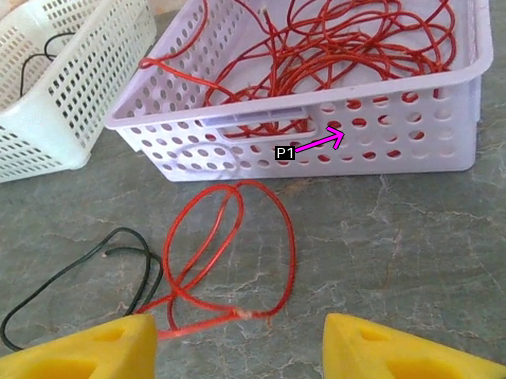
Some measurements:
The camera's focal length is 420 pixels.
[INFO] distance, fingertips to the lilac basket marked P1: 17.9 centimetres
